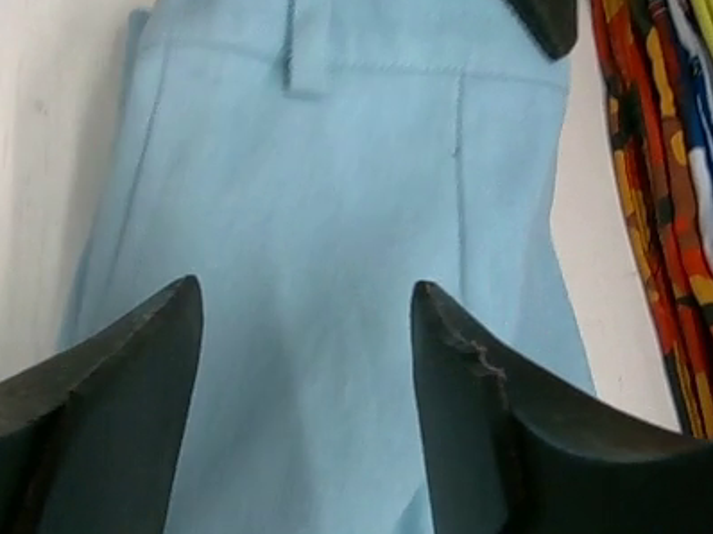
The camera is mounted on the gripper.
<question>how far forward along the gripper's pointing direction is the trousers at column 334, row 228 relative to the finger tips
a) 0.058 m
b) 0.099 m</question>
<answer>a</answer>
